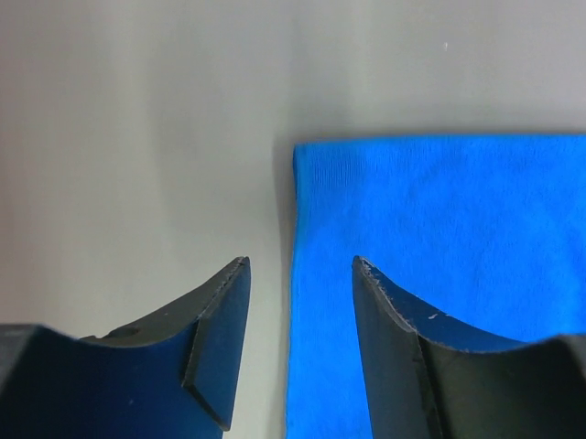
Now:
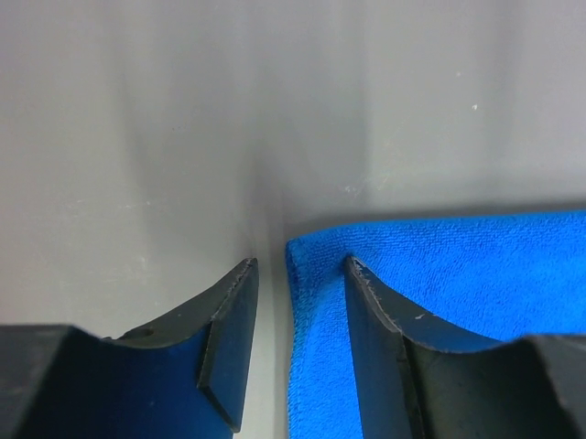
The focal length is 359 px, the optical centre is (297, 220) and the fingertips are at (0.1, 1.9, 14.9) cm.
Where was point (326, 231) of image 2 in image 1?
[328, 143]
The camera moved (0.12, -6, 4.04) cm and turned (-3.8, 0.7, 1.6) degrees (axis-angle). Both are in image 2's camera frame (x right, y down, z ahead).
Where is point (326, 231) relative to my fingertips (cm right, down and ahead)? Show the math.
Same point in image 1: (328, 143)
Lens distortion: small
With the camera's turn undone = (328, 143) rotated by (3.8, -0.7, -1.6) degrees = (322, 117)
Parallax in y = 117 - 231 = -114 px
Pixels from centre = 117 - 220 = -103 px
Depth = (focal length · move down - pixels from centre · move ahead) / parallax = (359 · (-6) - (-103) · 4.04) / (-114) = (-2154 - (-416.12)) / (-114) = -1737.88 / (-114) = 15.2 cm
Right of the camera = (x - centre x) · depth / focal length = (326 - 297) · 15.2 / 359 = 1.2 cm
Down from the camera = (y - centre y) · depth / focal length = (231 - 220) · 15.2 / 359 = 0.5 cm
Offset = (right, down, depth) - fingertips = (1.2, 0.5, 15.2) - (0.1, 1.9, 14.9) = (1.1, -1.4, 0.3) cm
Is that point where the fingertips would close? maybe
